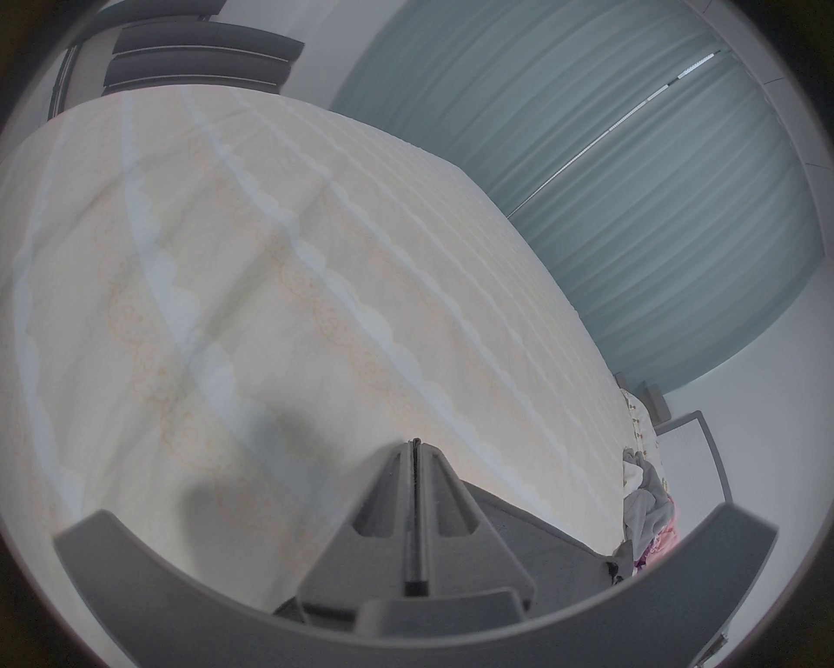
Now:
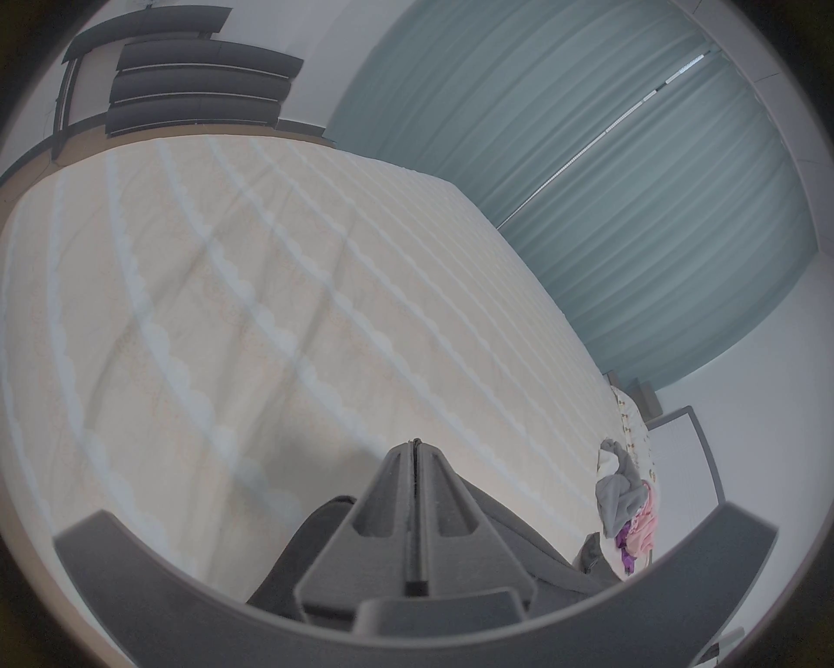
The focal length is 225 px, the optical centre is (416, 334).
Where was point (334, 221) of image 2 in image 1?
[316, 163]
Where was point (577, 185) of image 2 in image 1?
[592, 174]
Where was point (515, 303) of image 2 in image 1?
[536, 292]
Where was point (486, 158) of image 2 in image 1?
[495, 144]
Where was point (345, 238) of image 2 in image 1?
[329, 181]
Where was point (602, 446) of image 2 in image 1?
[624, 457]
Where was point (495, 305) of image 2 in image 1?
[519, 292]
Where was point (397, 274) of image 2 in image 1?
[401, 233]
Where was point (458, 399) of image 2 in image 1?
[492, 418]
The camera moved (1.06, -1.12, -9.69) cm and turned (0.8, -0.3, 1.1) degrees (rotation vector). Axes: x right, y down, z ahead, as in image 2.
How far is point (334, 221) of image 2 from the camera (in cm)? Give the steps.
In image 1: (316, 163)
Lens distortion: too large to triangulate
Estimated depth: about 28.1 cm
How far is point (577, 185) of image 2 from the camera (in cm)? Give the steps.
In image 1: (592, 174)
Lens distortion: too large to triangulate
Estimated depth: about 90.2 cm
